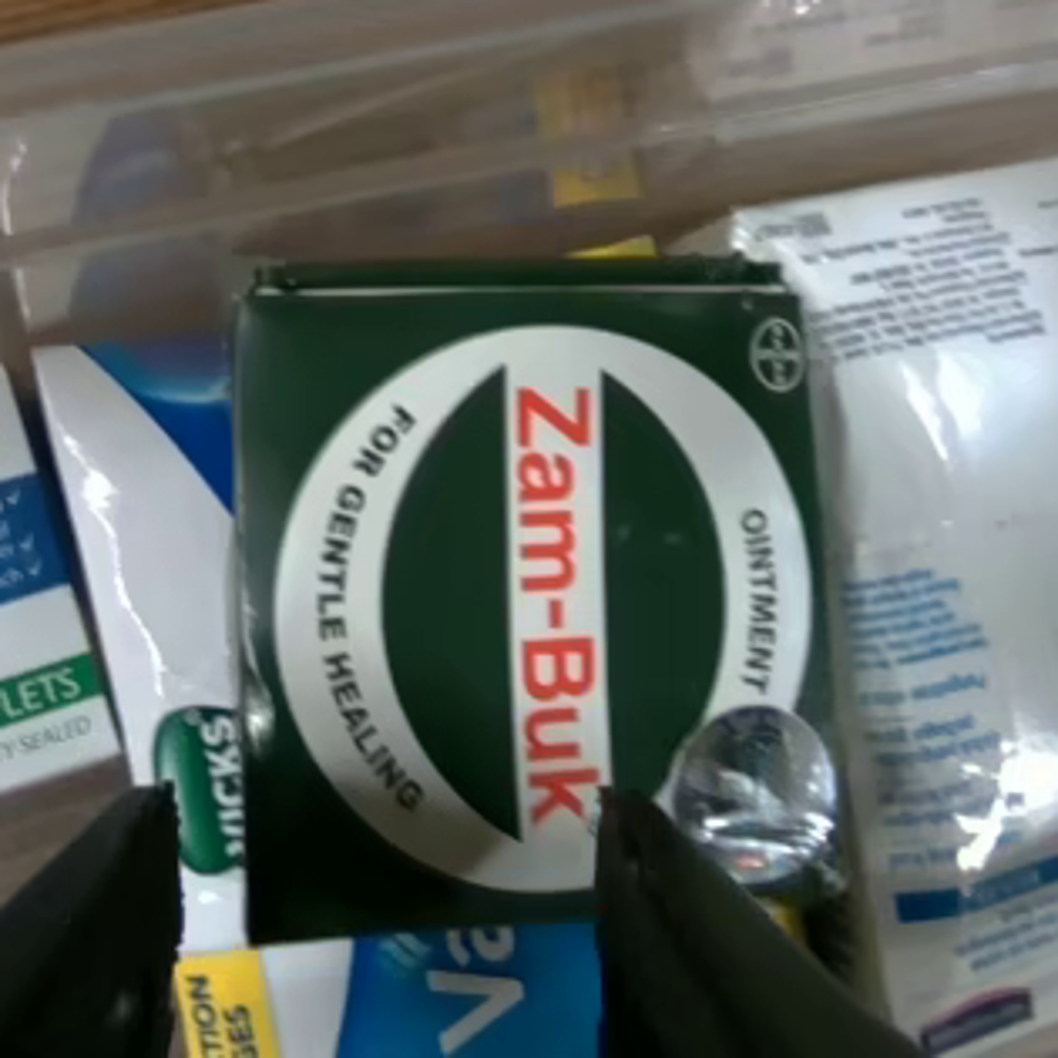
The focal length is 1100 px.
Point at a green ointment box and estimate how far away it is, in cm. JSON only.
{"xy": [532, 481], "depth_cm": 10.9}
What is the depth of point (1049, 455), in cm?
13.1
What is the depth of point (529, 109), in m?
0.17
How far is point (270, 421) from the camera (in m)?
0.11
